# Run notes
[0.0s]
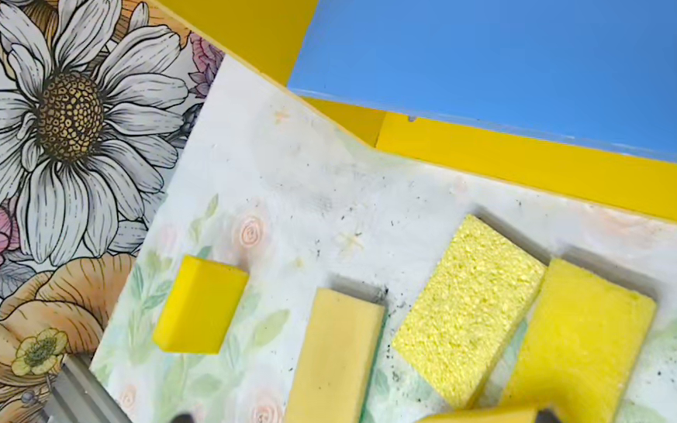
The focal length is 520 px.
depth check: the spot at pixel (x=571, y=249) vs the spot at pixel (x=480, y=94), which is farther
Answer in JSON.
{"value": "spot at pixel (x=571, y=249)"}
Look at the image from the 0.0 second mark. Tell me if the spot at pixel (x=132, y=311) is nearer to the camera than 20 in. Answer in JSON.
{"value": false}
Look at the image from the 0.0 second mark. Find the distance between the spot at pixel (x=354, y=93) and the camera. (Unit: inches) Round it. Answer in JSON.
{"value_in": 14}
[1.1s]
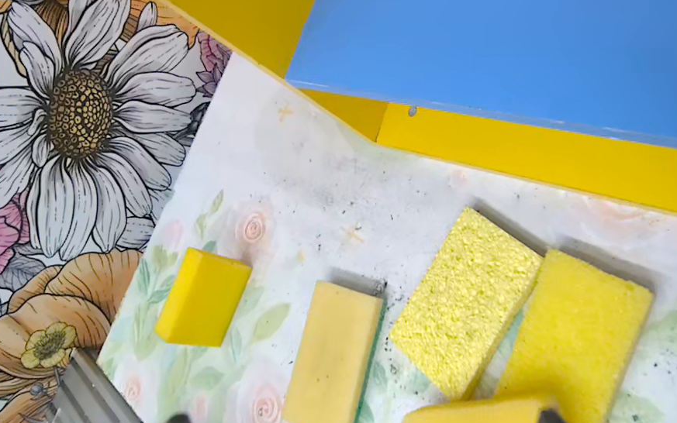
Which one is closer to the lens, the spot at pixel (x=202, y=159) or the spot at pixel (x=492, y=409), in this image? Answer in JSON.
{"value": "spot at pixel (x=492, y=409)"}
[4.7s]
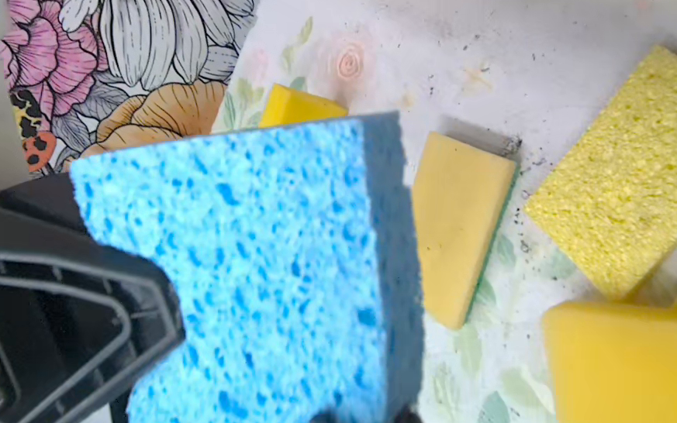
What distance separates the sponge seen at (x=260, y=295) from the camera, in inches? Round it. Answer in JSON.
{"value_in": 4}
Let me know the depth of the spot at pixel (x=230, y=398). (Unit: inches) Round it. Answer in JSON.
{"value_in": 4}
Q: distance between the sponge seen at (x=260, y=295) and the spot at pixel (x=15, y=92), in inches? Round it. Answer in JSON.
{"value_in": 22}
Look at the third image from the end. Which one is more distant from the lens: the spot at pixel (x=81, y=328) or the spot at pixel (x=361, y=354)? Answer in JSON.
{"value": "spot at pixel (x=81, y=328)"}
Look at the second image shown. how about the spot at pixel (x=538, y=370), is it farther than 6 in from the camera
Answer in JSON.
{"value": true}
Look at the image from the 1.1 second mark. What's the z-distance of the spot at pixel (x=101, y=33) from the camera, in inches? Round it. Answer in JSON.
{"value_in": 25}
